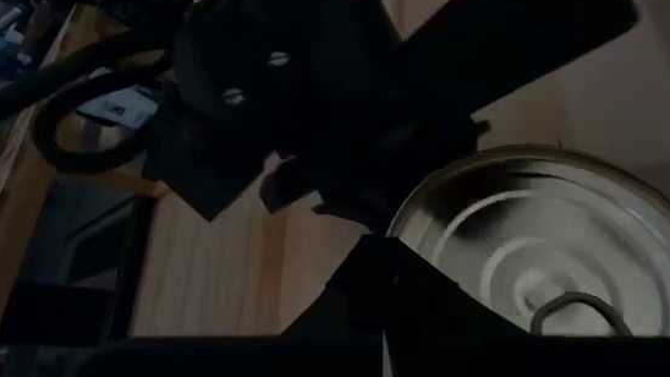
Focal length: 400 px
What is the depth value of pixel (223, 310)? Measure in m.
Roughly 0.338 metres.
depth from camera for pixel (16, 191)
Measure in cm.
Approximately 20.7 centimetres.
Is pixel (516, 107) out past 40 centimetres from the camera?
No.
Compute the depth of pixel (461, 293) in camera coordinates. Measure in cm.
Roughly 7.1 centimetres.
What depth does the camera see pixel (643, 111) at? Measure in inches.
Depth: 6.2 inches.
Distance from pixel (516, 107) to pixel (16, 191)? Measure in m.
~0.260 metres
